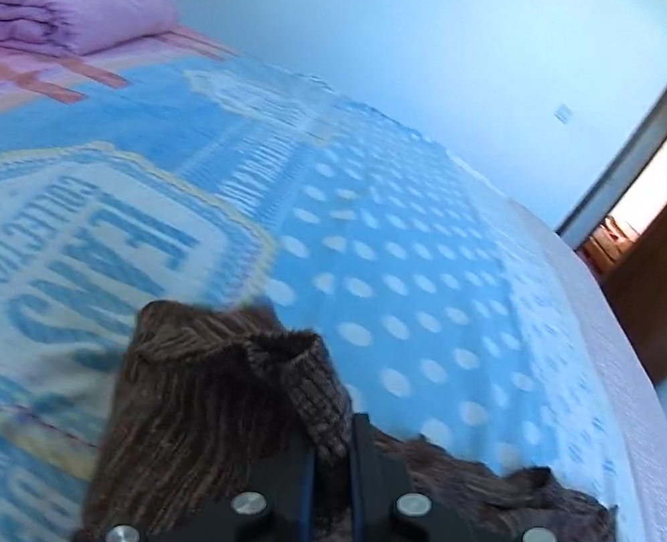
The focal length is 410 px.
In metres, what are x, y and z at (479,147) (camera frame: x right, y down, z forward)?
(0.763, -0.671, 2.011)

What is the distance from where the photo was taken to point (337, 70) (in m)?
1.864

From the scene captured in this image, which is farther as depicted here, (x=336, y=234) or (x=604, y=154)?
(x=604, y=154)

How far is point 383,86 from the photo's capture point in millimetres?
1894

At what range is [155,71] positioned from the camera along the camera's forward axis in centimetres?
62.6

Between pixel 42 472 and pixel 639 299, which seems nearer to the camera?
pixel 42 472

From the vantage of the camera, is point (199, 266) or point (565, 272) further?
point (565, 272)

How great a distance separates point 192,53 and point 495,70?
5.131ft

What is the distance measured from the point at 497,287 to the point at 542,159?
5.822 feet

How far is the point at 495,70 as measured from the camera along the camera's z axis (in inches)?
70.17

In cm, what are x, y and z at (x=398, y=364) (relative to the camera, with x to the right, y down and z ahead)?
(6.0, 8.4, 36.5)

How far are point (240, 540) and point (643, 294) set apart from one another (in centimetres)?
292.7

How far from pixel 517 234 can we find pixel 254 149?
0.671m

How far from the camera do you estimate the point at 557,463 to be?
14.07 inches

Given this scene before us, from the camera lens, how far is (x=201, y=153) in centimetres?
46.8

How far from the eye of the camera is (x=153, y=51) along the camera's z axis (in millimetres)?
723

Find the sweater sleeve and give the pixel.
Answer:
(208, 392)

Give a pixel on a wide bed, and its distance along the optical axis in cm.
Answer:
[410,280], 49.0 cm

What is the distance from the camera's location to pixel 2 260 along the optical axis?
0.229 m
